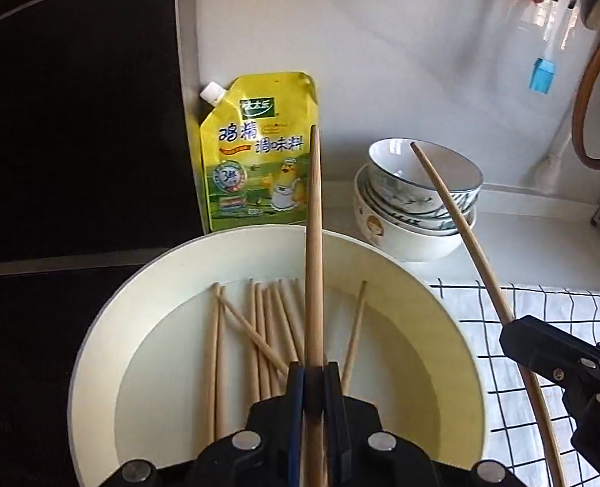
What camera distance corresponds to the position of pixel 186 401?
0.245 m

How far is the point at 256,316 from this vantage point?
0.301 m

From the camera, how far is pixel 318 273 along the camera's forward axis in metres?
0.144

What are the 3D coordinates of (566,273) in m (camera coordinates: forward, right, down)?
(0.412, 0.393, 0.032)

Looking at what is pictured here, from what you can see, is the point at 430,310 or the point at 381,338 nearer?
the point at 430,310

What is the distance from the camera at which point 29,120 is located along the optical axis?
236mm

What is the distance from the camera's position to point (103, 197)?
0.313 m

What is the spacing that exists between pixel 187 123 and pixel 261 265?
0.475 feet

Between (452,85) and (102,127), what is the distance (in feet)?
1.190

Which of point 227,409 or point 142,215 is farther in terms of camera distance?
point 142,215

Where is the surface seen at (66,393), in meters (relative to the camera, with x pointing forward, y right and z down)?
(0.252, -0.219, 0.131)

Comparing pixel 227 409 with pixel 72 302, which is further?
pixel 72 302

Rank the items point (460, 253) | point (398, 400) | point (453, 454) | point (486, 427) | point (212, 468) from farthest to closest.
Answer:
point (460, 253), point (398, 400), point (453, 454), point (486, 427), point (212, 468)

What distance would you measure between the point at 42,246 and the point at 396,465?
17.26 inches

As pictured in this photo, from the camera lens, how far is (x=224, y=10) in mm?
280

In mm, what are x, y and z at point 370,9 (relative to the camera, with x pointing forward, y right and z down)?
(290, 66, -235)

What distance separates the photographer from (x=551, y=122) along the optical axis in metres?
0.382

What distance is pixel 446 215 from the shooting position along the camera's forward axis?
30.8cm

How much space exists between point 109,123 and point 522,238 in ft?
1.759

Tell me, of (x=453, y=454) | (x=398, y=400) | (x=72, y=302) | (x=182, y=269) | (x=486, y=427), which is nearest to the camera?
(x=486, y=427)

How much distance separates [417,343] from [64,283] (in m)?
0.382

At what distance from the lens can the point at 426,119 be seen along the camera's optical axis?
0.383 meters

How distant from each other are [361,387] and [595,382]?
200 mm
